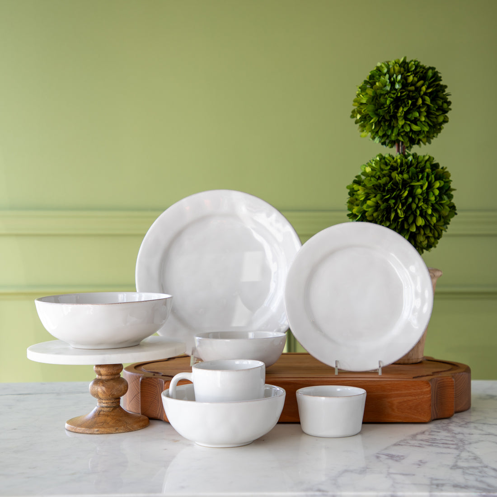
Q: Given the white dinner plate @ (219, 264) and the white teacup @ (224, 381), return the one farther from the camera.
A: Looks like the white dinner plate.
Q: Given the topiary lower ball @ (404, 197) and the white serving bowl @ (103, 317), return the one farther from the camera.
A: Looks like the topiary lower ball.
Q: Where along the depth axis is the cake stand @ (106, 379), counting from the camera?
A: I'd say 125.9cm.
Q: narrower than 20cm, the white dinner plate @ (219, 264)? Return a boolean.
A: False
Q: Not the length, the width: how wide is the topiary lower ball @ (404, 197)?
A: 18.8cm or so.
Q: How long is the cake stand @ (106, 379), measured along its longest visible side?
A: Roughly 23.7cm at its longest.
